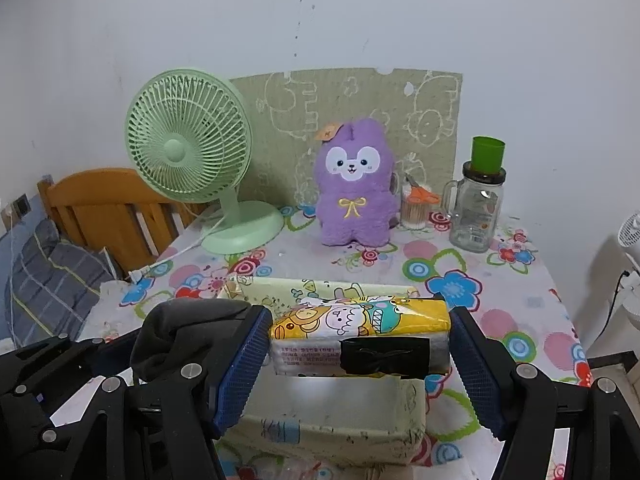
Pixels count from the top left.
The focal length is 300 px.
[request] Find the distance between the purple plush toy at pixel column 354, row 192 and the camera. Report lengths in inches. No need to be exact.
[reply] It's about 19 inches away.
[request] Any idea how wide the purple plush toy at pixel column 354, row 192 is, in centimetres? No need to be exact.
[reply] I'd say 14 centimetres.
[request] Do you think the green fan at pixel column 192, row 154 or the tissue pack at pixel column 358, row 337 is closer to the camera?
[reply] The tissue pack is closer.
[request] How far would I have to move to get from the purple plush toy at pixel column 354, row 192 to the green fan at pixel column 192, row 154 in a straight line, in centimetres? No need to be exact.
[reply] Approximately 26 centimetres.
